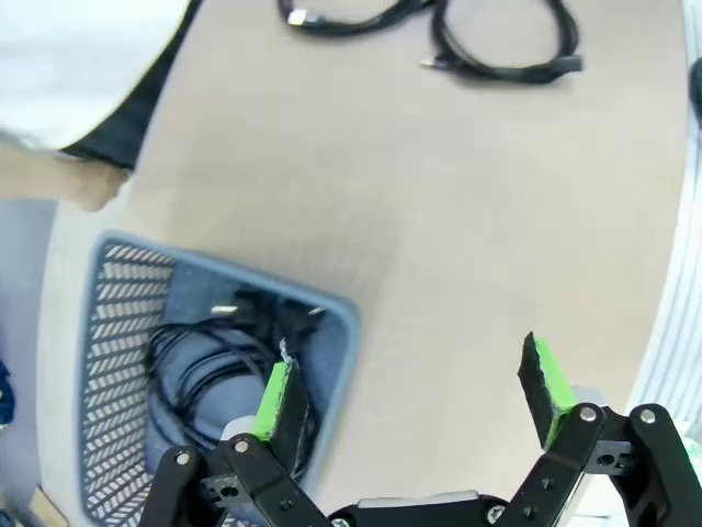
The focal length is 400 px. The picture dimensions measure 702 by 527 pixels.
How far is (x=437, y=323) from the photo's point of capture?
1.197 feet

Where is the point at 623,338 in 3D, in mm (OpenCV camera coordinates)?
(279, 71, 339)

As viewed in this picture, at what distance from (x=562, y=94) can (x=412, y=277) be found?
0.247 metres

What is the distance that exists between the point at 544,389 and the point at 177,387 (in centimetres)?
38.8

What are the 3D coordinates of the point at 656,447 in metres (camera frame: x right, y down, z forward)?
(0.075, 0.044, 0.070)

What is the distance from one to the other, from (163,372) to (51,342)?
1.687 m

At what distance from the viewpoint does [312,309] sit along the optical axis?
35.5cm

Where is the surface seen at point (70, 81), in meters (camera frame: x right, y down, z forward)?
(-0.316, -0.211, 0.330)

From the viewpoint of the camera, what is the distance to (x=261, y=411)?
0.115 metres

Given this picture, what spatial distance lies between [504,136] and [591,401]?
31.7cm

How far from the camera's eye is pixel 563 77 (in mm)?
342

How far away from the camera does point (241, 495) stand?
0.294ft

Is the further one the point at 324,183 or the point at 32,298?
the point at 32,298

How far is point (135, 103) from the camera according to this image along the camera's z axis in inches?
16.22

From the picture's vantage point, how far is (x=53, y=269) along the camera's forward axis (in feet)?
4.907

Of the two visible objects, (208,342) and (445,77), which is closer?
(445,77)

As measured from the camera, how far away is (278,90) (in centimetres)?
38.2

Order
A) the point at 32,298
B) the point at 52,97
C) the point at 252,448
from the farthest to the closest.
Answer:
the point at 32,298 > the point at 52,97 > the point at 252,448

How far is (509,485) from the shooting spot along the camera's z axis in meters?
0.356

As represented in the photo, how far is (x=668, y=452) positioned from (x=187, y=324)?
379mm

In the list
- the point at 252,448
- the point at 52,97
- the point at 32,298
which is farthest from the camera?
the point at 32,298

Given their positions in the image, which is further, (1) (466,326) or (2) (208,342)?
(2) (208,342)

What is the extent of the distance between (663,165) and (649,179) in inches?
1.13
